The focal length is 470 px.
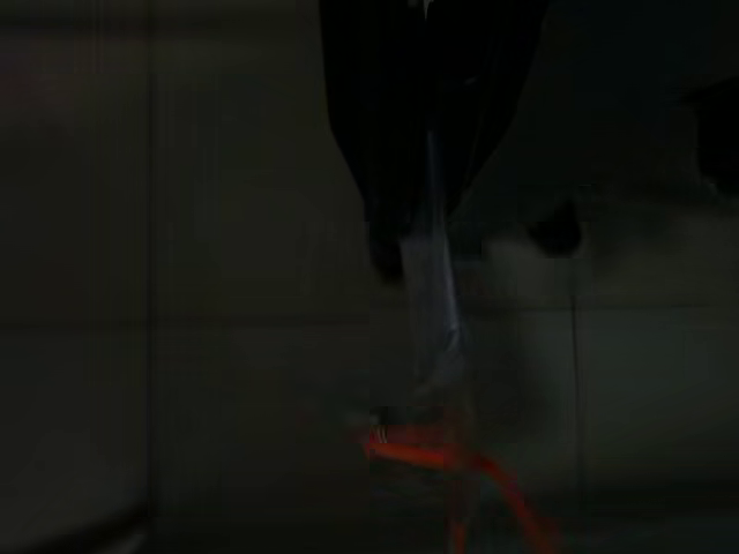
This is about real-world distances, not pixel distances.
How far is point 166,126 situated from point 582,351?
0.61 meters

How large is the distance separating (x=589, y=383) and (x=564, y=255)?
0.17 metres

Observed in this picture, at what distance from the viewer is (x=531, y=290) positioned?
0.60m

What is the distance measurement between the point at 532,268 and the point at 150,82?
550 millimetres

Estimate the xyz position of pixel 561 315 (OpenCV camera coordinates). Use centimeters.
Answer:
(24.7, 5.7, 60.0)

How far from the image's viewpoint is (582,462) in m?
0.59

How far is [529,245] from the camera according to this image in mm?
598

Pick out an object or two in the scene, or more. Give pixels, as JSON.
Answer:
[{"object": "orange cable", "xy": [523, 508]}]

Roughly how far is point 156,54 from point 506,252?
0.53 meters

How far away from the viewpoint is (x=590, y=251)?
0.60 metres

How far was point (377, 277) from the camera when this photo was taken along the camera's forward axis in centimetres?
58.1

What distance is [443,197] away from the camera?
82mm

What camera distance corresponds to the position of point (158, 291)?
59.7cm

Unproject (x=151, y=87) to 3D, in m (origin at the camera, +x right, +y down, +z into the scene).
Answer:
(-0.284, -0.240, 0.605)

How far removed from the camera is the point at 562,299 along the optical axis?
60.1 centimetres
